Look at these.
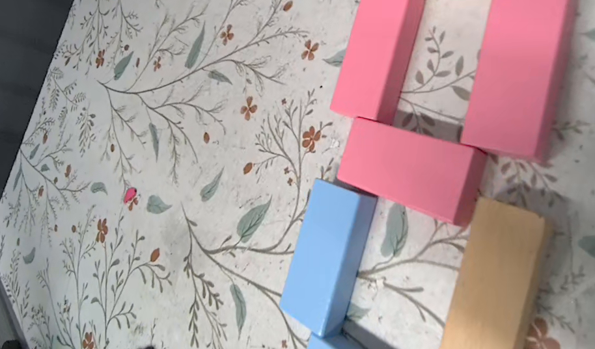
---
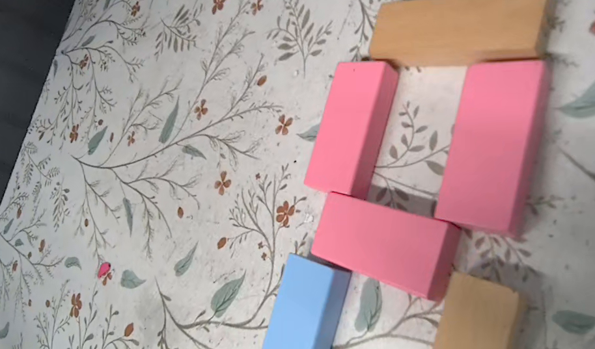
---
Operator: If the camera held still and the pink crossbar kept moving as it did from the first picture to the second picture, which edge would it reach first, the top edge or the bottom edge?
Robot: the bottom edge
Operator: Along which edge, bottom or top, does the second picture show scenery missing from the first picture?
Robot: top
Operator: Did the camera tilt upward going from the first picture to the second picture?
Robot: yes
